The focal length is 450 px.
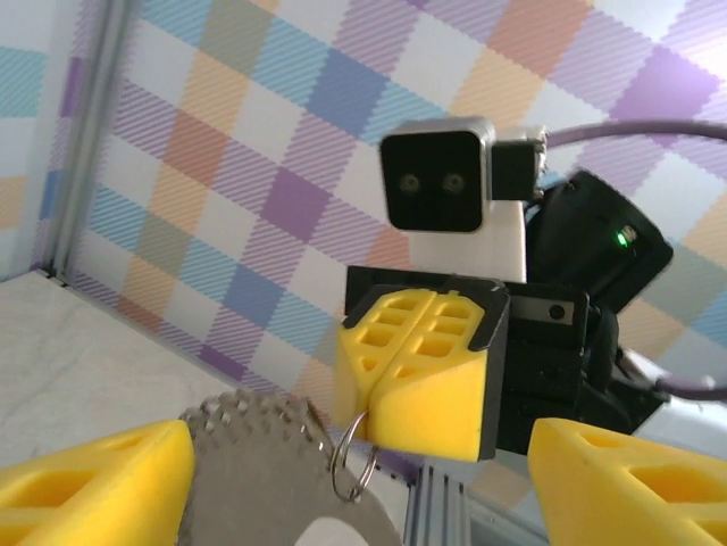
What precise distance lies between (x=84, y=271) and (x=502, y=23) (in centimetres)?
77.4

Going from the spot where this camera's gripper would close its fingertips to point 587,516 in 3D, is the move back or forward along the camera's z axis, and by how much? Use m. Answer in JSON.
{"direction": "back", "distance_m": 0.020}

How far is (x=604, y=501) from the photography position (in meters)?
0.068

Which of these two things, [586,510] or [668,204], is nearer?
[586,510]

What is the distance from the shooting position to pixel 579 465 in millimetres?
75

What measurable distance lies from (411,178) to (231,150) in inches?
21.75

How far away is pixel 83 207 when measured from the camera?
2.421 feet

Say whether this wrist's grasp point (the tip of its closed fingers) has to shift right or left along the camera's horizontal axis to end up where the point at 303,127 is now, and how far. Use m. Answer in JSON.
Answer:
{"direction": "left", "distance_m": 0.076}

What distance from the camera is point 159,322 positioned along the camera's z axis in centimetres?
79.9

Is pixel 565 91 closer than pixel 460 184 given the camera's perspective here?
No

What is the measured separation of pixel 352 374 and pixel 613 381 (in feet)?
0.663

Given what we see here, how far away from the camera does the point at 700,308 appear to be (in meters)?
0.606

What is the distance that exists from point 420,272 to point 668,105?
530 mm

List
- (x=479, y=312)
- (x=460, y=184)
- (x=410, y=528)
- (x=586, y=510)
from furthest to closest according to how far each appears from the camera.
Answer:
(x=410, y=528)
(x=460, y=184)
(x=479, y=312)
(x=586, y=510)

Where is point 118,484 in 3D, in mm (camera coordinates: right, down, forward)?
(-36, 32, 68)

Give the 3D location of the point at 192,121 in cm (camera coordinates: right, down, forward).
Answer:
(-24.6, -22.9, 66.3)

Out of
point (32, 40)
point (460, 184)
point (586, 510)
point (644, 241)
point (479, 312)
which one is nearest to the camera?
point (586, 510)

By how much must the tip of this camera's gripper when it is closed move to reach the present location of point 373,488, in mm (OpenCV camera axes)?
(24, 293, 589)

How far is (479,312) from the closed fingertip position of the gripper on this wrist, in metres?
0.074

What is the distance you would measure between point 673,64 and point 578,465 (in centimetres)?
62.1

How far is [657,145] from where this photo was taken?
551mm

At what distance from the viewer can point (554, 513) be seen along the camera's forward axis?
0.084 meters

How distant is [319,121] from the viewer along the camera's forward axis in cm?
62.6

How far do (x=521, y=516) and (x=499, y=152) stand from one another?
784 millimetres

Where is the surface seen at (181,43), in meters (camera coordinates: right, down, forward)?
(-0.250, -0.327, 0.628)

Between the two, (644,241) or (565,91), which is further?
(565,91)

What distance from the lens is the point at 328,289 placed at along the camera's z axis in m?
0.711
